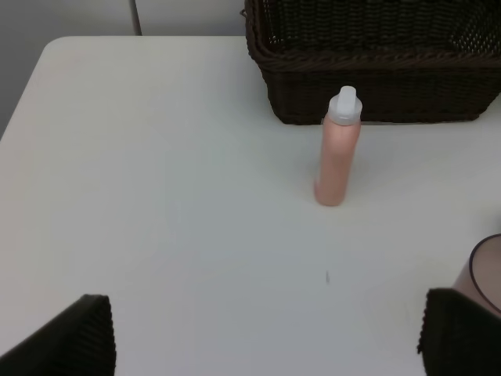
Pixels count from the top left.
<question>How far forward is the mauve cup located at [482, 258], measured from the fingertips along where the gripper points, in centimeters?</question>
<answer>I'd say 17.3 cm.</answer>
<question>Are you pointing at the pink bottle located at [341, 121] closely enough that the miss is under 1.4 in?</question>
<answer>no</answer>
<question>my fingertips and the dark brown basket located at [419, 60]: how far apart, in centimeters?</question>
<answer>It measures 39.7 cm.</answer>
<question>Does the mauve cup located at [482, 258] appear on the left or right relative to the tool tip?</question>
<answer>Pretty sure it's right.</answer>
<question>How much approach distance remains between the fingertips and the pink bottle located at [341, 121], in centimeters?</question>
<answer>I'd say 28.1 cm.</answer>
